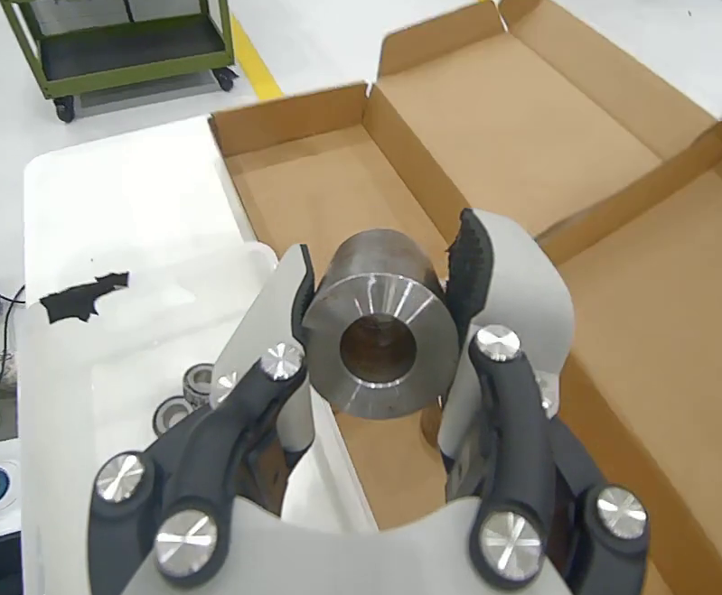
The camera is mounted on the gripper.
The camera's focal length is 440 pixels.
Based on this photo, what's the distance between the spot at pixel x=145, y=540 and the grey metal cylinder at x=384, y=338? (in millimetres)
Answer: 64
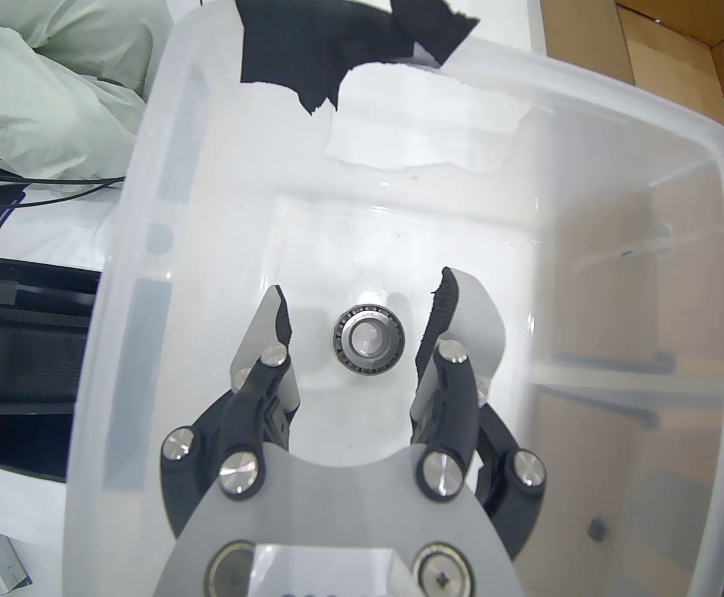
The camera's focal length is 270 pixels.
Based on this photo, what's the distance between the spot at pixel x=253, y=504 and the small steel bearing at x=368, y=340? (in millimetres)
Answer: 104
